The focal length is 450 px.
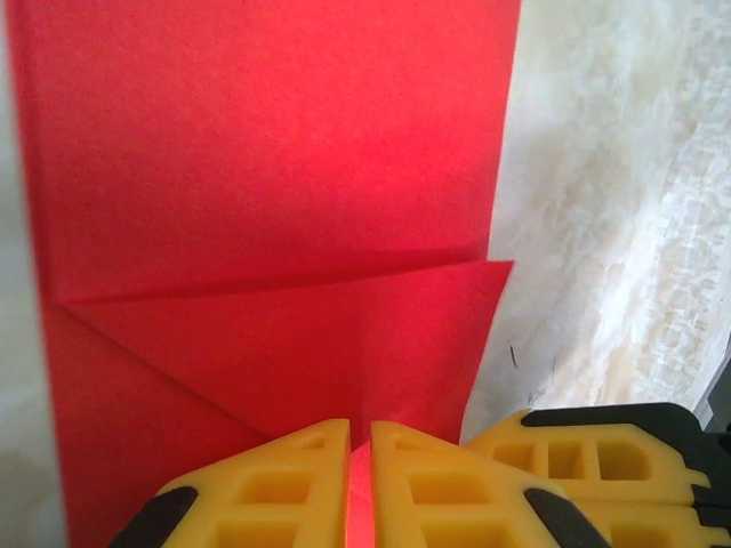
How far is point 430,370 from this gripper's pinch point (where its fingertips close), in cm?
2.8

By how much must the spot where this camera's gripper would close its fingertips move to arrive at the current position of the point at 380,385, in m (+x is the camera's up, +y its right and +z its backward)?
(0.010, 0.004, -0.007)

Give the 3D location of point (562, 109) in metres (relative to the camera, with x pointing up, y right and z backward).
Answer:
(0.049, 0.059, -0.129)

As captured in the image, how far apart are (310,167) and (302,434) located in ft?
0.156

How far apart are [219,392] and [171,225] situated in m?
0.028

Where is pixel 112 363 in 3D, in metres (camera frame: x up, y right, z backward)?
(-0.012, -0.034, -0.062)

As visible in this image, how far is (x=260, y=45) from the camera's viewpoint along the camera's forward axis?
0.215ft

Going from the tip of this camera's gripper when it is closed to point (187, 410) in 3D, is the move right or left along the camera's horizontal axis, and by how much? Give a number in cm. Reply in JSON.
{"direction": "left", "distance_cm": 2.8}

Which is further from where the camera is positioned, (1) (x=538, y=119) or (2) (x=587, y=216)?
(2) (x=587, y=216)

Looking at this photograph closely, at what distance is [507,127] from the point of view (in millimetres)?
112

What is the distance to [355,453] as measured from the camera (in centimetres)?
10.0

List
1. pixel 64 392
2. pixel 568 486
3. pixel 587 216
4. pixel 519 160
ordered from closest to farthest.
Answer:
pixel 64 392
pixel 568 486
pixel 519 160
pixel 587 216

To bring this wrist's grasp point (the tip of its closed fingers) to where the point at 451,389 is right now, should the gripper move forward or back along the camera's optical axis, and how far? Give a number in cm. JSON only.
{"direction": "forward", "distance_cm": 2.8}

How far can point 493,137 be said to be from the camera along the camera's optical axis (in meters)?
0.110

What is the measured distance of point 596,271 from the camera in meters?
0.176

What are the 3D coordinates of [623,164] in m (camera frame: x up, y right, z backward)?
(0.043, 0.101, -0.169)

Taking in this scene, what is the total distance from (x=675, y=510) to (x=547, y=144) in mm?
93

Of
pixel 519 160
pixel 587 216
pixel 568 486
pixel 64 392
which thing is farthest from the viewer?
pixel 587 216

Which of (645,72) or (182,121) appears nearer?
(182,121)

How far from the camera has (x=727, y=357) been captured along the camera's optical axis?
1.714 feet

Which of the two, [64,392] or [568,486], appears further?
[568,486]

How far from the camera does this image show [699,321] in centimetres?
35.2

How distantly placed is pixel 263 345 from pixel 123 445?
0.025 m

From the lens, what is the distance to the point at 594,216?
16.2 cm

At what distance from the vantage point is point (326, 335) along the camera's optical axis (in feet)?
0.284

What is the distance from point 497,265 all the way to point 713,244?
0.293 m

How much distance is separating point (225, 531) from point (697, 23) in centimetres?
25.2
